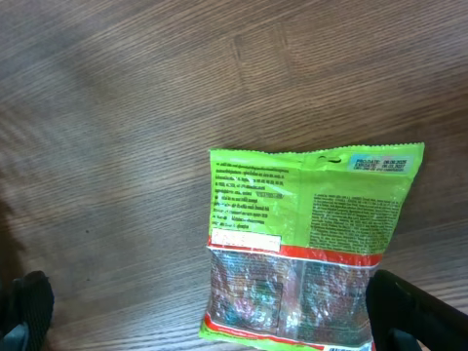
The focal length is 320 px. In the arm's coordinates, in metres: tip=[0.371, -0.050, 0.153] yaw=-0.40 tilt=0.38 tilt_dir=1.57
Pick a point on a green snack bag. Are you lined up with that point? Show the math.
Green snack bag: pixel (306, 206)
Spot straight below the gripper: (239, 204)
Offset right in the picture ≈ 0.047 m
Offset up in the picture ≈ 0.000 m
Picture right, in the arm's axes = (cos(yaw), sin(yaw)) = (cos(-0.40), sin(-0.40)) = (0.921, -0.389)
Picture up, in the arm's axes = (-sin(yaw), cos(yaw)) = (0.389, 0.921)
Move = offset right × picture right + offset up × picture up = 0.047 × (0.921, -0.389) + 0.000 × (0.389, 0.921) = (0.043, -0.018) m
Goal = tip + move = (0.371, -0.050) + (0.043, -0.018) = (0.414, -0.068) m
Distance to move = √(0.043² + (-0.018)²) = 0.047 m
Lined up (within 0.02 m)? 0.047 ≥ 0.02, so no
